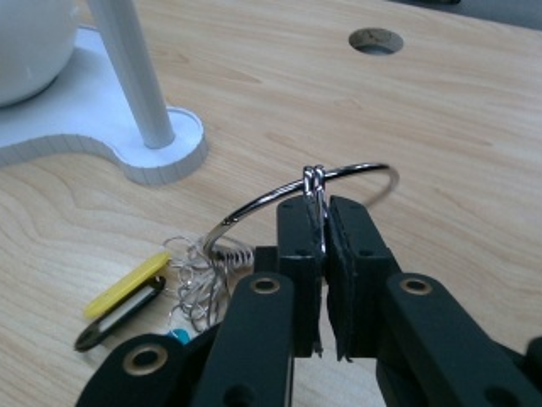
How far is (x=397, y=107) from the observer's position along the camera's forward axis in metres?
0.27

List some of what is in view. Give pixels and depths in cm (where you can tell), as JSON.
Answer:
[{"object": "large metal key ring", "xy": [273, 195]}, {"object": "yellow tag", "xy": [126, 285], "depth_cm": 18.5}, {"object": "black tag", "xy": [117, 314], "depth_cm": 17.5}]

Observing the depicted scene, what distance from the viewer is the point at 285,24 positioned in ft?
1.16

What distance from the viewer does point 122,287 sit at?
18.5 cm

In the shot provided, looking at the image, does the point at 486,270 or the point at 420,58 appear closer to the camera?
the point at 486,270

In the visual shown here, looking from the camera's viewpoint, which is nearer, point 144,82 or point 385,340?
point 385,340

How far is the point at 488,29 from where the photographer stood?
1.104ft

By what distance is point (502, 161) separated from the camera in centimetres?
23.1

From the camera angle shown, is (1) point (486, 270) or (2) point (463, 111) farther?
(2) point (463, 111)

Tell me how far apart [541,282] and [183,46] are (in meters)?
0.32

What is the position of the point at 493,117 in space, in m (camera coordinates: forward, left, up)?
(0.258, -0.161, 0.062)

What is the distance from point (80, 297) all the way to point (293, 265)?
0.15 meters

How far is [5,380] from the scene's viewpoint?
0.17 metres

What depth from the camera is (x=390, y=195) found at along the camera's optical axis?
21.8 cm

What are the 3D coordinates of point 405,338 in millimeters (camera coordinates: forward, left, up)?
(61, -23, -23)

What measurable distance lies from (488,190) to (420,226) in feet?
0.18

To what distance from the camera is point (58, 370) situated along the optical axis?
0.545 ft

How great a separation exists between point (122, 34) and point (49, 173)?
114 millimetres
